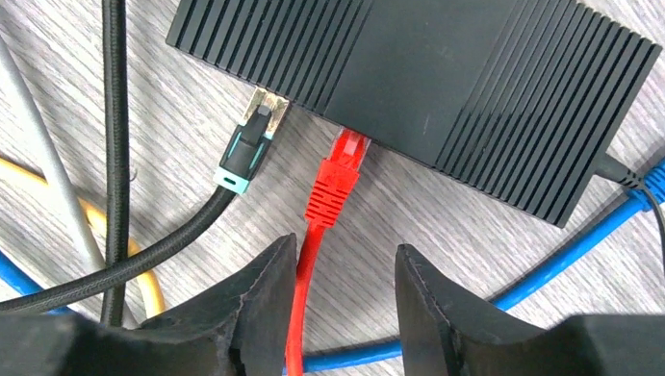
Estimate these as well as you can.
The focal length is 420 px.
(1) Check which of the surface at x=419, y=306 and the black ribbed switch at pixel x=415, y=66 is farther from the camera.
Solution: The black ribbed switch at pixel x=415, y=66
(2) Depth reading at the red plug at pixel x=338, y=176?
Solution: 14.0 cm
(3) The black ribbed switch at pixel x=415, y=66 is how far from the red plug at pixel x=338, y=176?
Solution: 4.3 cm
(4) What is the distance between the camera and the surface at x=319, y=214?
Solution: 14.5 cm
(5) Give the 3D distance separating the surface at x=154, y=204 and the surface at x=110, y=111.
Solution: 3.7 cm
